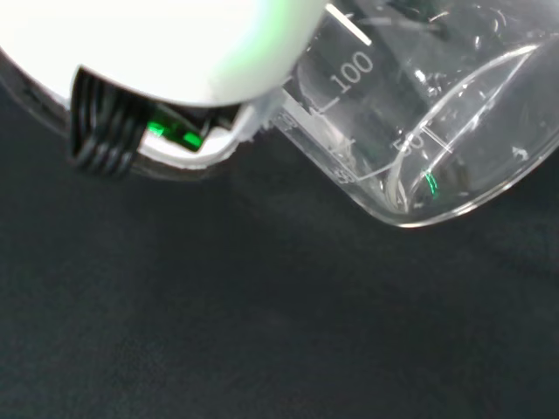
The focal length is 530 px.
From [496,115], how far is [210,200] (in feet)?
0.431

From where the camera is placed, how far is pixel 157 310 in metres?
0.241

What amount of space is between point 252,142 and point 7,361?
0.151m

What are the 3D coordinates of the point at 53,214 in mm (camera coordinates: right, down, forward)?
(-111, 2, 261)

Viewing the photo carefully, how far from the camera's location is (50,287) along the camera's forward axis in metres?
0.251

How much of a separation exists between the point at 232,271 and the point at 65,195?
0.094 metres

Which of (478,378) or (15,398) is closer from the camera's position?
(478,378)

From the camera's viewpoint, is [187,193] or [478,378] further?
[187,193]

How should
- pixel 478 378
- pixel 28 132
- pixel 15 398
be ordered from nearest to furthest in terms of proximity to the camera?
pixel 478 378, pixel 15 398, pixel 28 132

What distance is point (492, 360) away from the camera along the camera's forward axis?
0.710ft

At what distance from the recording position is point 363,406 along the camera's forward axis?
218 millimetres

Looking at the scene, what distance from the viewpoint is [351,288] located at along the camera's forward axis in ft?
0.760

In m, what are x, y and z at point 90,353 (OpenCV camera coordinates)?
(-0.085, 0.064, 0.240)

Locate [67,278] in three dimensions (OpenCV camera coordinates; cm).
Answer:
(-10.0, 3.2, 25.1)

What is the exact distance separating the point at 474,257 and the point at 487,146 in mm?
47

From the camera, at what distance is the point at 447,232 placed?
0.762 feet

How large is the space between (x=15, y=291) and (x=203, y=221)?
0.311ft

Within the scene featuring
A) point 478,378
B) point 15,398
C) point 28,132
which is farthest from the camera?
point 28,132

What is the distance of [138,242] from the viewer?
251mm

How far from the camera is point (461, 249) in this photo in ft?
0.754

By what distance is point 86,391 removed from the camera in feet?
0.772

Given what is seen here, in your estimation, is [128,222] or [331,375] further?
[128,222]

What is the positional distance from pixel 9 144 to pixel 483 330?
0.798ft
